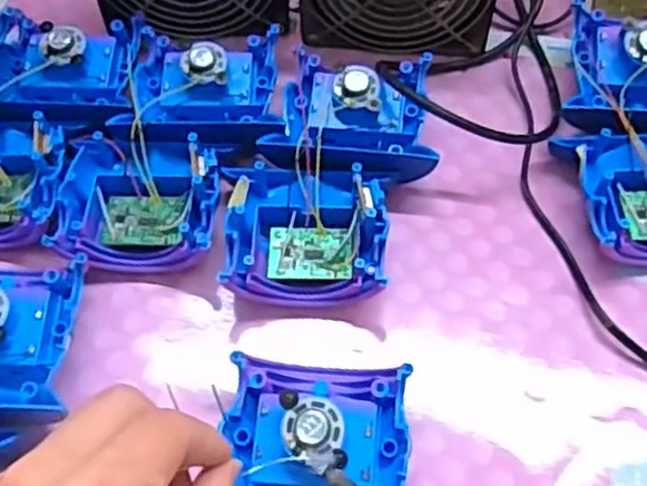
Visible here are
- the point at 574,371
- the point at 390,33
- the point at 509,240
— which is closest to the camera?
the point at 574,371

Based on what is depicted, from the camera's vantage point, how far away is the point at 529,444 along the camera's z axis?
36.3 cm

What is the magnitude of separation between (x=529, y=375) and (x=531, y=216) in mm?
93

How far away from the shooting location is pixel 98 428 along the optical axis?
0.252 meters

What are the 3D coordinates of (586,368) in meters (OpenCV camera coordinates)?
(0.131, 0.062, 0.387)

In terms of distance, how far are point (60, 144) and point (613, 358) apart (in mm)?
310

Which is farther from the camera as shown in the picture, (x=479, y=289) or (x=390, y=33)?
(x=390, y=33)

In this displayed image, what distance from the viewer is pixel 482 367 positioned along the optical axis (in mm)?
385

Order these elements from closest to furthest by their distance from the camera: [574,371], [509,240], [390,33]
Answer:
[574,371], [509,240], [390,33]

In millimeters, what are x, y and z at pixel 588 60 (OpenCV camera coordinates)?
(159, -109, 453)

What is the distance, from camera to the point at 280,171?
16.89 inches

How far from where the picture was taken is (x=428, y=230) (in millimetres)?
426

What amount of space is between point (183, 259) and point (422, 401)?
0.453 ft

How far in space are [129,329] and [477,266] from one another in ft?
0.607

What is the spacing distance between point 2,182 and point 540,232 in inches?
11.67

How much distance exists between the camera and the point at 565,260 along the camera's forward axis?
0.415 meters

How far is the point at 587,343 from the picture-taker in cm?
39.0

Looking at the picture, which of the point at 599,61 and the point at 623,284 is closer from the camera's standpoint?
the point at 623,284

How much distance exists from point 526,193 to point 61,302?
256 mm

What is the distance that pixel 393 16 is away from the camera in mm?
468

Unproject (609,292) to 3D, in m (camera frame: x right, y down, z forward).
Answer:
(0.150, 0.025, 0.404)

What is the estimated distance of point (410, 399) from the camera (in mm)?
376

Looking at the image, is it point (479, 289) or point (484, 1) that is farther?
point (484, 1)
